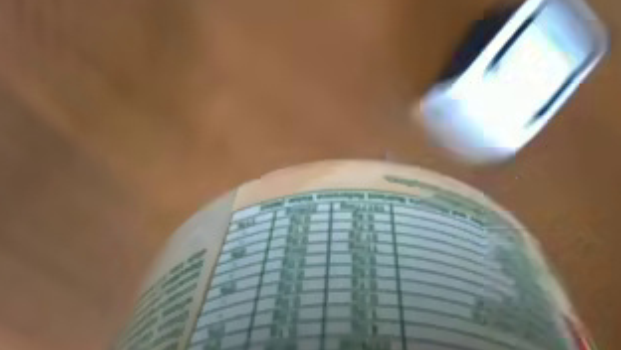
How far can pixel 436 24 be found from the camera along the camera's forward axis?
57.6 cm

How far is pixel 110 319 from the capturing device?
45.8 cm

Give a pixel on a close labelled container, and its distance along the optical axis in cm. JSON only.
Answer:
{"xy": [357, 325], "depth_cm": 7.0}

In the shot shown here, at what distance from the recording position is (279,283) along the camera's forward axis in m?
0.078

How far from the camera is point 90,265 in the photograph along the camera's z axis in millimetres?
453

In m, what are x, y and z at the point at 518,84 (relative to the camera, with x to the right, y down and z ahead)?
(0.172, -0.075, 0.523)

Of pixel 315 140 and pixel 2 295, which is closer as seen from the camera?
pixel 2 295

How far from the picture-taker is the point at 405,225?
86mm

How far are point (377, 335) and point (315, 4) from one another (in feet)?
1.579

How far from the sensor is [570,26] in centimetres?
53.1

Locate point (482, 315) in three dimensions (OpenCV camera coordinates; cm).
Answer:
(2.0, 1.6, 7.4)

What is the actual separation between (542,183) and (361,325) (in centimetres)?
61.1

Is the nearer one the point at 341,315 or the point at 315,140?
the point at 341,315

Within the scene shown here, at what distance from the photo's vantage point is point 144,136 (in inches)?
18.41

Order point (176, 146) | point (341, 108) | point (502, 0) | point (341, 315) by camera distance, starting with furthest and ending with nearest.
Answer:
point (502, 0)
point (341, 108)
point (176, 146)
point (341, 315)

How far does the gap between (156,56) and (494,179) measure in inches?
12.97

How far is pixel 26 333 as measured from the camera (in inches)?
17.14

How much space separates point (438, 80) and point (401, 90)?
37mm
